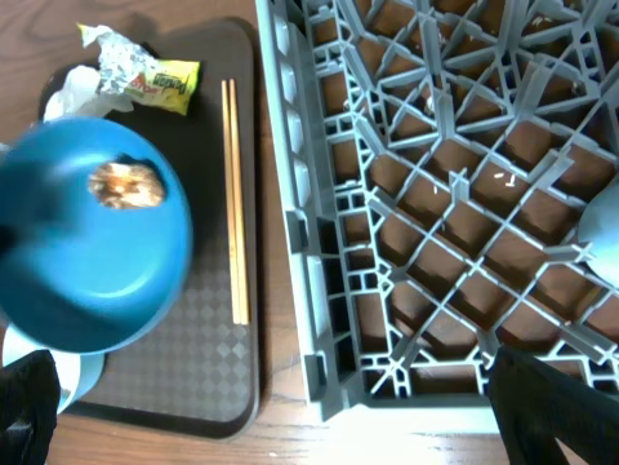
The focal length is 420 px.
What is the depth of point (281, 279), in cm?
38.5
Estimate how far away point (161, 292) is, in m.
0.380
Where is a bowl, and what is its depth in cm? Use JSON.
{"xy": [84, 284], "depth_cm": 41.5}
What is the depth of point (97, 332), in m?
0.384
